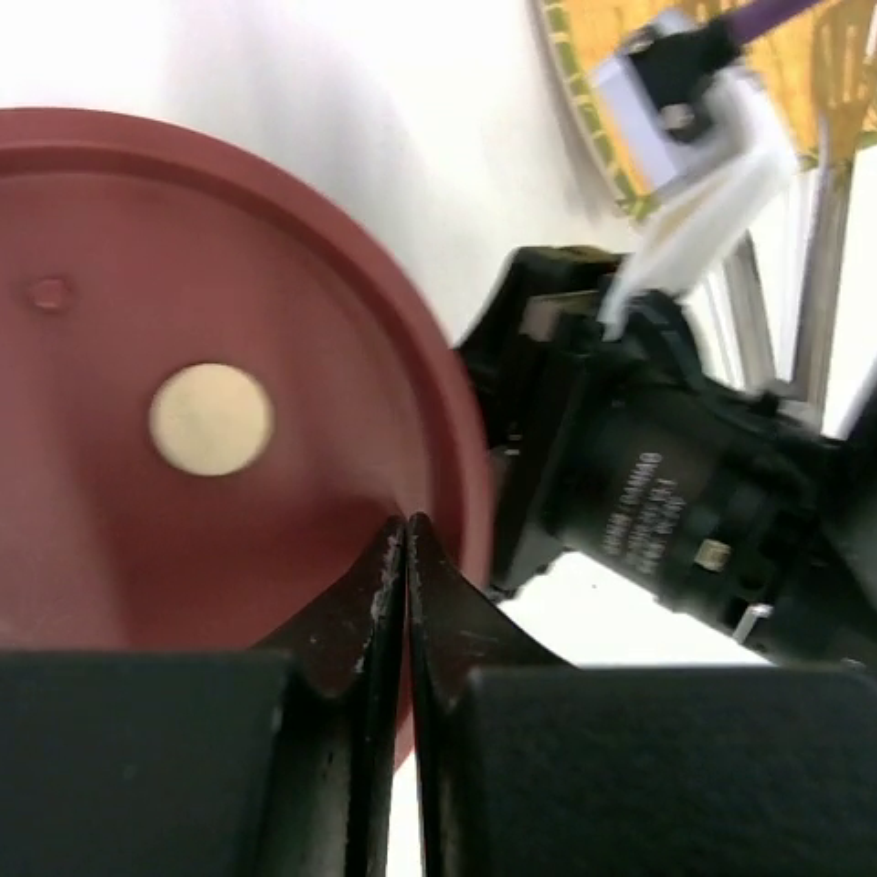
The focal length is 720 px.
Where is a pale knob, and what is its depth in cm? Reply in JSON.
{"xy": [209, 417], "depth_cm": 14.3}
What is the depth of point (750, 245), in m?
0.388
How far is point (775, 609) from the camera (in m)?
0.160
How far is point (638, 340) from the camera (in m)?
0.177
